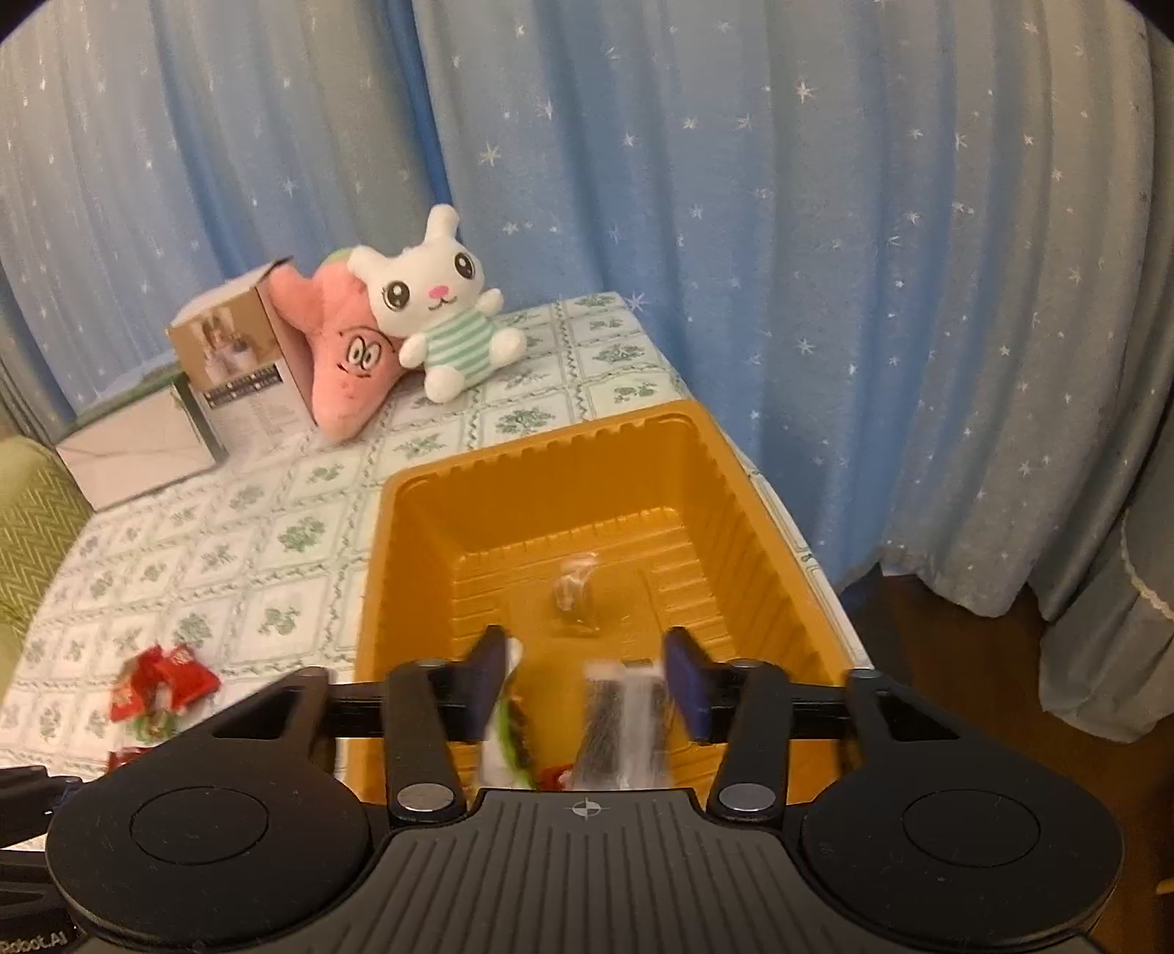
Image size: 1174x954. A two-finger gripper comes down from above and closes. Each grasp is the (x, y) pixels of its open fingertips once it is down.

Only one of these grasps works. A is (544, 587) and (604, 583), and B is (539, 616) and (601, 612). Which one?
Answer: A

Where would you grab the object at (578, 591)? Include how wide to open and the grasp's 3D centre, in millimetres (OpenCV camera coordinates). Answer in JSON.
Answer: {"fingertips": [[529, 588], [619, 589]], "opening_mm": 56, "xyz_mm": [-7, 49, 331]}

